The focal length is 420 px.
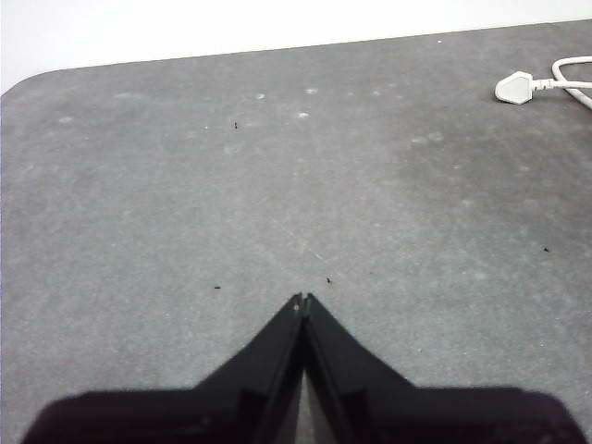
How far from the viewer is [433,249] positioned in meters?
0.29

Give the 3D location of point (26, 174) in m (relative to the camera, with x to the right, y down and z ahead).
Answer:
(-0.266, -0.046, 0.406)

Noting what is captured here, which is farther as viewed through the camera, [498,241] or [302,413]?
[498,241]

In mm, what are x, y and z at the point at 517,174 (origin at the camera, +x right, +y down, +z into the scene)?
(179, -40, 352)

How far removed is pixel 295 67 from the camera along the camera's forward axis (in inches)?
23.68

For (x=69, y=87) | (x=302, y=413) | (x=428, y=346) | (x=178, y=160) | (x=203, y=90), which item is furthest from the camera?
(x=69, y=87)

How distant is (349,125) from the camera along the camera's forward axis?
0.45 m

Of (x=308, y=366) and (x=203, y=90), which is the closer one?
(x=308, y=366)

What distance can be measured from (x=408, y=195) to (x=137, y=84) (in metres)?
0.44

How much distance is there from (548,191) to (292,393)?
1.003 ft

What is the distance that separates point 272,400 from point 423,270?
0.692 ft

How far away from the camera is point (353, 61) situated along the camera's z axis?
607 millimetres

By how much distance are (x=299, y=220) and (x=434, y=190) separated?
0.376 ft

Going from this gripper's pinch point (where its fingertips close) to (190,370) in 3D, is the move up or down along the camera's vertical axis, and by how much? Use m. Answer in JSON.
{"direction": "down", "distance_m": 0.052}

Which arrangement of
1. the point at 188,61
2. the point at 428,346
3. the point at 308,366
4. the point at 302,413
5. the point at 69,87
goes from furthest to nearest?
the point at 188,61
the point at 69,87
the point at 428,346
the point at 302,413
the point at 308,366

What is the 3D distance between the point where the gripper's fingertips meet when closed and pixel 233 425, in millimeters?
81

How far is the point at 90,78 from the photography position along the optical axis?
2.049 feet

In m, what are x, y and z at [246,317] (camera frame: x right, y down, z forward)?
(-0.034, 0.057, 0.250)

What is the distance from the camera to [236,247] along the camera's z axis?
301 mm

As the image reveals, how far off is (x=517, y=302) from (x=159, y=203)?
0.28 m

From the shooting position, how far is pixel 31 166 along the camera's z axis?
0.42 m

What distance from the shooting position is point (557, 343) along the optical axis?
0.734 ft

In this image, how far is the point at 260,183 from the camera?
0.37 metres

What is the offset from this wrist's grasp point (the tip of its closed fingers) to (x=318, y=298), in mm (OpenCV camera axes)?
(10, 20, 126)

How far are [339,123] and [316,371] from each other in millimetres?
382

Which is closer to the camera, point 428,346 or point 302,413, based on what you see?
point 302,413

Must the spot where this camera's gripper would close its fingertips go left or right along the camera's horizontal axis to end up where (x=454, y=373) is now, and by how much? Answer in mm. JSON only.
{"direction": "right", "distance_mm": 77}
